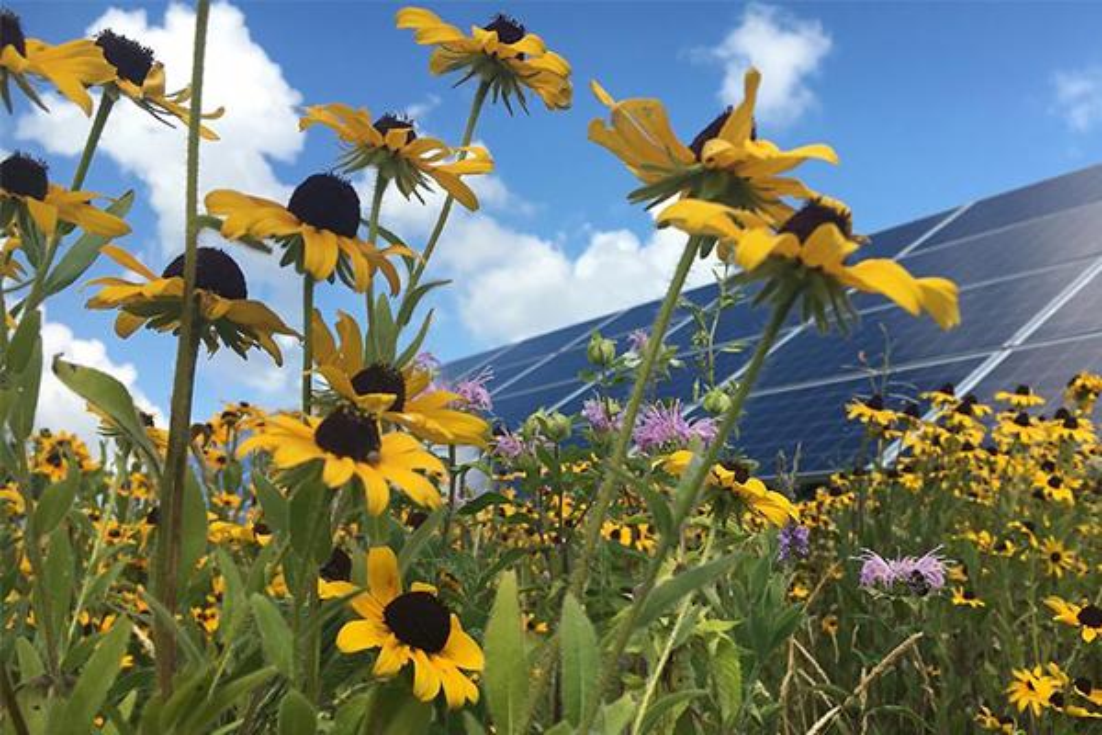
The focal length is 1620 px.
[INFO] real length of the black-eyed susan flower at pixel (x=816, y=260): 9 cm.
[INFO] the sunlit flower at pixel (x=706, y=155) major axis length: 8 cm.
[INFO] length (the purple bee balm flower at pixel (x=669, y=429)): 5 cm.
